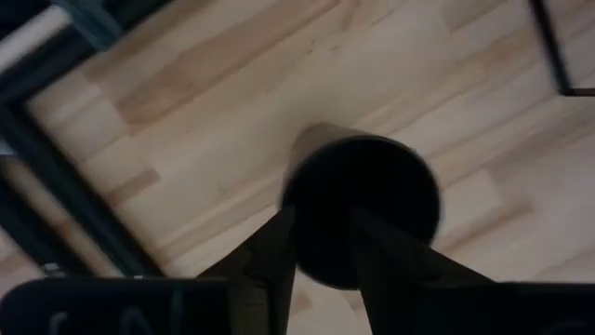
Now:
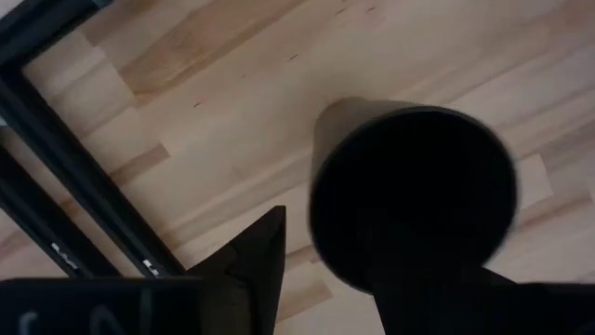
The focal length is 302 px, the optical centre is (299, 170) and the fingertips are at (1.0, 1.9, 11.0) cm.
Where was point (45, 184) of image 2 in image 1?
[39, 208]
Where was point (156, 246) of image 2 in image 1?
[148, 262]
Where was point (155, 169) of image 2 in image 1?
[147, 191]
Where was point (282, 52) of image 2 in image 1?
[259, 87]
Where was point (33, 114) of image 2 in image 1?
[34, 144]
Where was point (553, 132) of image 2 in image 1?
[497, 148]
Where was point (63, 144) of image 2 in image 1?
[61, 170]
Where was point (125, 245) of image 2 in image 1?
[115, 263]
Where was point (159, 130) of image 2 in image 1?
[150, 156]
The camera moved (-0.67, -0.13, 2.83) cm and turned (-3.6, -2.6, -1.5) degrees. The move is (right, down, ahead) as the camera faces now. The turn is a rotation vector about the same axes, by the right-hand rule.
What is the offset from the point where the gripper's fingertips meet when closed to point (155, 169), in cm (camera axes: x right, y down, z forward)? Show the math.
Match in image 1: (147, 191)
Lens distortion: small
With the camera's turn undone = (147, 191) rotated by (3.6, 2.6, 1.5) degrees = (164, 168)
Parallax in x = 164 − 155 = 9 px, too small to triangulate
Estimated depth ≈ 23.9 cm
Right of the camera = (x − centre x) × depth ÷ focal length = (155 − 299) × 23.9 ÷ 302 = -11.4 cm
Down from the camera = (y − centre y) × depth ÷ focal length = (169 − 170) × 23.9 ÷ 302 = -0.1 cm
Offset = (right, down, depth) − fingertips = (-11.4, -0.1, 23.9) − (1.0, 1.9, 11.0) = (-12.4, -2.0, 12.9) cm
Would the fingertips close on that exact spot? no
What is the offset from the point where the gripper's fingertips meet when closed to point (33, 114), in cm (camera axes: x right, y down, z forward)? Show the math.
Match in image 1: (34, 144)
Lens distortion: small
With the camera's turn undone = (34, 144) rotated by (3.6, 2.6, 1.5) degrees = (56, 120)
Parallax in x = 56 − 33 = 23 px
Pixels from centre = 56 − 299 = -243 px
Depth = (focal length × move right − pixels from centre × move ahead) ÷ parallax = (302 × (-0.67) − (-243) × 2.83) ÷ 23 = (-202.34 − (-687.69)) ÷ 23 = 485.35 ÷ 23 = 21.1 cm
Right of the camera ≈ -18.9 cm
Down from the camera ≈ -4.0 cm
Offset = (right, down, depth) − fingertips = (-18.9, -4.0, 21.1) − (1.0, 1.9, 11.0) = (-19.9, -5.9, 10.1) cm
Would the fingertips close on that exact spot? no
